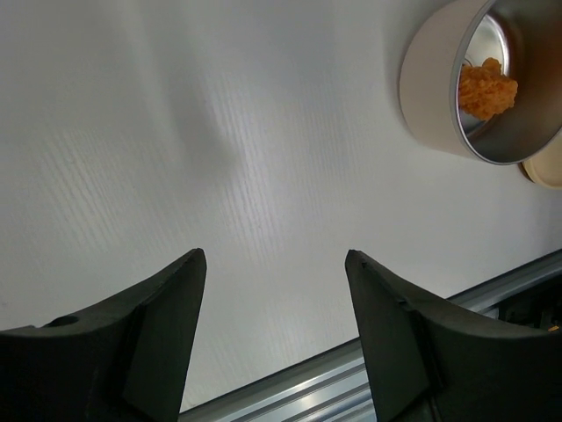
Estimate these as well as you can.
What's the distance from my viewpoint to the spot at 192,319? 0.127 m
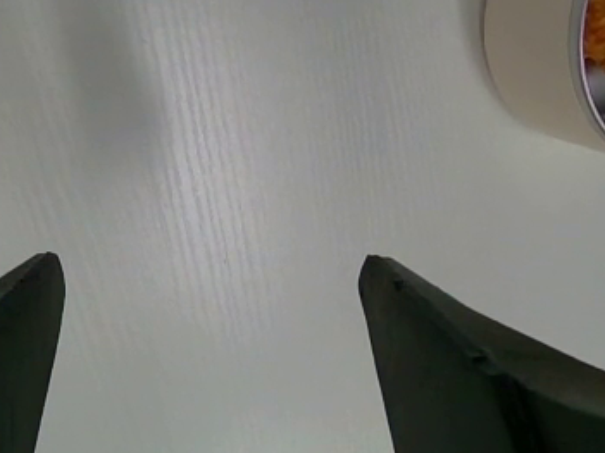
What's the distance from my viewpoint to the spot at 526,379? 0.086 m
